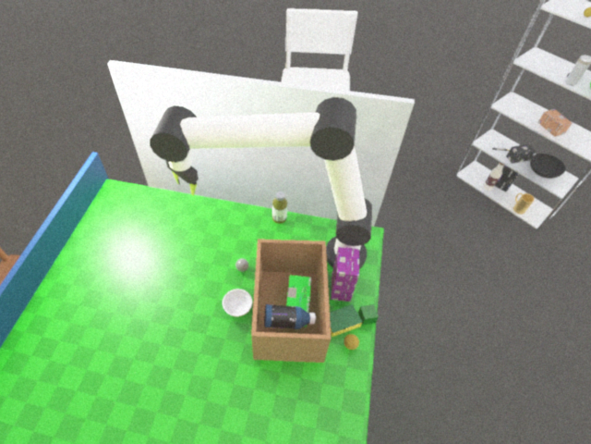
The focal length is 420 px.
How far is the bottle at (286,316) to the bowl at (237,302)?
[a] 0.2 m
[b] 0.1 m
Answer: [a] 0.2 m
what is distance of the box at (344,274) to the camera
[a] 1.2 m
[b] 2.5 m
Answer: [a] 1.2 m
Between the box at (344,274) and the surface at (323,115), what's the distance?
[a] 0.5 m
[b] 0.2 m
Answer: [a] 0.5 m
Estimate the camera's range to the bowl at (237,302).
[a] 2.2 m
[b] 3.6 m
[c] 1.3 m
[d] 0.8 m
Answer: [c] 1.3 m
